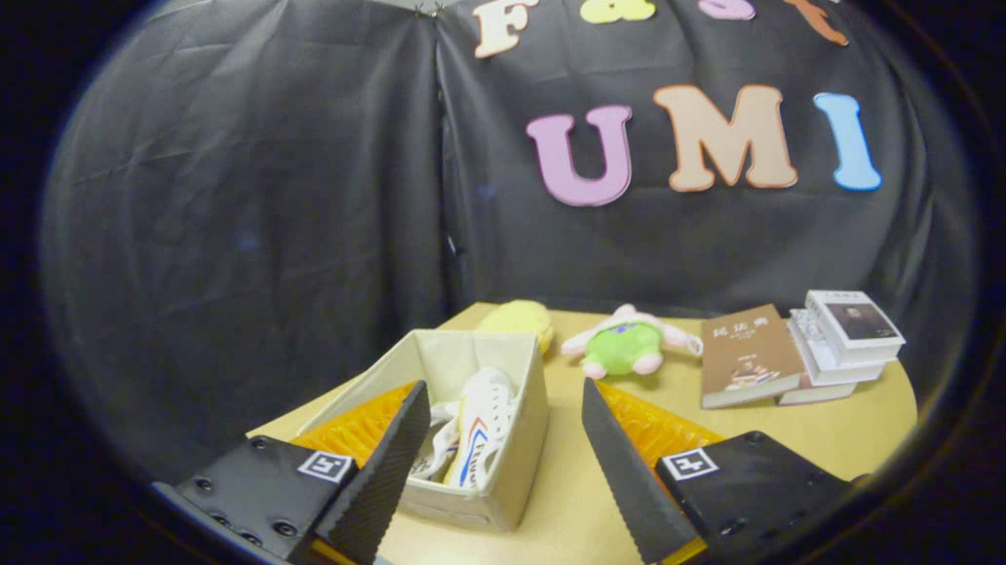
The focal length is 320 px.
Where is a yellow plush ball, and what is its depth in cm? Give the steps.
Location: (522, 315)
Edge pixels: (494, 310), (553, 333)
Size in the image = √((553 - 494)² + (333 - 310)²) = 63 px
Actual size ≈ 12.8 cm
Distance from the camera = focal length · actual size / size in the image = 320 · 12.8 / 63 = 65.0 cm
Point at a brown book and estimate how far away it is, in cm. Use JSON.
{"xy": [752, 361], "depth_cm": 39.0}
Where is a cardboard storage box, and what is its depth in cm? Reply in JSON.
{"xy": [435, 357], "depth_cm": 44.9}
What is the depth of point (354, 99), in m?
0.792
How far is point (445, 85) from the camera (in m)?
1.022
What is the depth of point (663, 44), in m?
0.655
